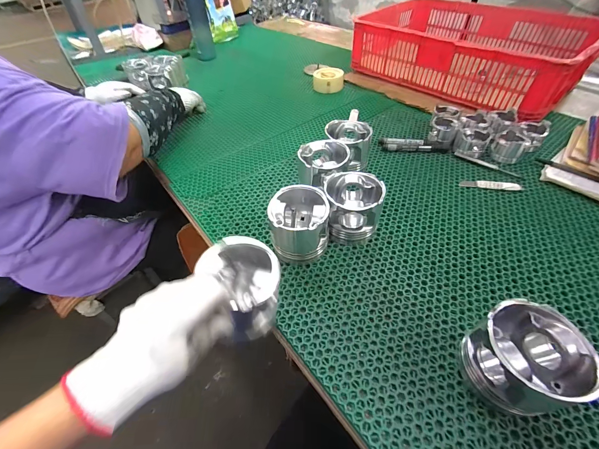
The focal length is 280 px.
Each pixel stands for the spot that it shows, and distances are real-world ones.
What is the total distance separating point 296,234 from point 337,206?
0.244 feet

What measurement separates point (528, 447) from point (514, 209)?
0.37 meters

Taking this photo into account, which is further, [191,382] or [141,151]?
[191,382]

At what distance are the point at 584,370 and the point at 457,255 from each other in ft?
0.67

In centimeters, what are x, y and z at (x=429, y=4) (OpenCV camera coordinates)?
(45.5, -77.0, 96.6)

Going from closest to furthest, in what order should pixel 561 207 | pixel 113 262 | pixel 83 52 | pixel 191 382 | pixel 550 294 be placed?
pixel 550 294, pixel 561 207, pixel 113 262, pixel 191 382, pixel 83 52

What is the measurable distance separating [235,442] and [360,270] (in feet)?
2.59

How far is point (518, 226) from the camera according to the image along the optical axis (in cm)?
47.5

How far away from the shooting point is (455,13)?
942mm

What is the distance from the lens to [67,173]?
52.7 cm

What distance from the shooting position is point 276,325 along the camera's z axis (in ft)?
1.25

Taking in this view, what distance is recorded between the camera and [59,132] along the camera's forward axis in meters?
0.48

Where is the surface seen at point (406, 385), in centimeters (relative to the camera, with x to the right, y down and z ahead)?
(12.7, 19.1, 32.7)

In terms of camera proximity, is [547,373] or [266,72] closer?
[547,373]

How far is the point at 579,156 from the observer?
1.778 ft

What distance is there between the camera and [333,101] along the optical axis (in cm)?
83.3

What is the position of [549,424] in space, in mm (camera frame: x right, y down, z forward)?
(267, 213, 295)

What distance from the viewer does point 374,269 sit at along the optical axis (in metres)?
0.43

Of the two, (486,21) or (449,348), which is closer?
(449,348)

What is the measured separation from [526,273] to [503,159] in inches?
11.33

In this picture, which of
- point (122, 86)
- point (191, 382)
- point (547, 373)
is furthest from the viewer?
point (191, 382)

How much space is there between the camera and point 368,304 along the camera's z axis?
396 mm

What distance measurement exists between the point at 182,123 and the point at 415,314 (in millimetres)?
745
